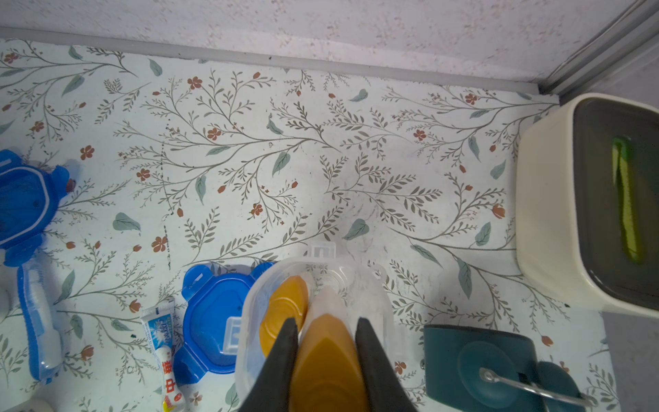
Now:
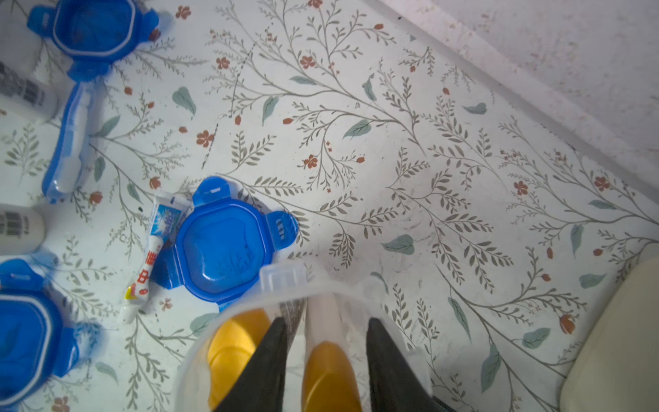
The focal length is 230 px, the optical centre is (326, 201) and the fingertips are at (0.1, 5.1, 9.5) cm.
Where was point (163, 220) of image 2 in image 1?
[158, 331]
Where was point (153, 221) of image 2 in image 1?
[151, 338]
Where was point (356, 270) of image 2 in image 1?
[334, 269]
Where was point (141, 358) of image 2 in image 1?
out of view
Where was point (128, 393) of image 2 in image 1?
out of view
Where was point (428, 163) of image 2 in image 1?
[345, 156]
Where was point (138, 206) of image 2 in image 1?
[130, 335]
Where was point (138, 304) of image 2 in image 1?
[180, 409]
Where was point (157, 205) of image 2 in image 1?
[146, 323]
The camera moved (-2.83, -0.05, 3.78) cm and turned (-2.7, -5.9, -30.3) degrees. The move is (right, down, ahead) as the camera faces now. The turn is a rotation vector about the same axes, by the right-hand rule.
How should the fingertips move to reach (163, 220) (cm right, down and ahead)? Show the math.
Match in image 1: (158, 331)
Lens distortion: small
With the camera's turn undone = (158, 331) rotated by (2.7, 5.9, 30.3) degrees = (158, 222)
Shift in x = 158 - 163 = -5 px, too small to triangulate
Depth by eye ~ 20.0 cm
Right of the camera ~ -14.2 cm
Down from the camera ~ 1.5 cm
From the fingertips = (right, down, depth) - fingertips = (-14.2, 1.5, 20.0) - (0.1, 5.1, 9.5) = (-14.3, -3.6, 10.5) cm
Between the fingers? no
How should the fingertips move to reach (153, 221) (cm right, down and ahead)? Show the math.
Match in image 1: (151, 338)
Lens distortion: small
With the camera's turn undone = (151, 338) rotated by (2.7, 5.9, 30.3) degrees = (150, 224)
Shift in x = 150 - 153 = -3 px, too small to triangulate
Depth by eye ~ 19.7 cm
Right of the camera = (x - centre x) * depth / focal length = (153 - 326) * 19.7 / 230 = -14.8 cm
Down from the camera = (y - centre y) * depth / focal length = (221 - 201) * 19.7 / 230 = 1.7 cm
From the fingertips = (right, down, depth) - fingertips = (-14.8, 1.7, 19.7) - (0.1, 5.1, 9.5) = (-14.9, -3.4, 10.2) cm
Between the fingers? no
